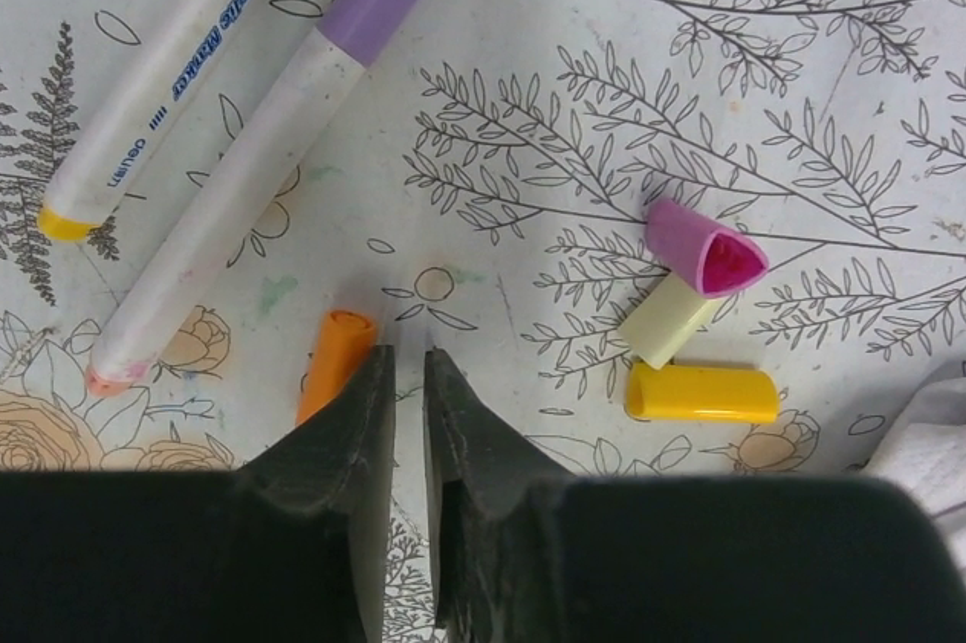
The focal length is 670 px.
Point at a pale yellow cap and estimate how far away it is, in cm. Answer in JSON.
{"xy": [674, 313], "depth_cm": 13.8}
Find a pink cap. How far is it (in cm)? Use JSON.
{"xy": [714, 257], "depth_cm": 12.0}
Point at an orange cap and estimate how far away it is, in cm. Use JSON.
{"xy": [346, 341], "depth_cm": 14.6}
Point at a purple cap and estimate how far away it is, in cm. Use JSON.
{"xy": [367, 32], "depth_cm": 12.2}
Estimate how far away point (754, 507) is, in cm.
3.3
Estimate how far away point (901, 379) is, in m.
0.151
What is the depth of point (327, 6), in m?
0.130
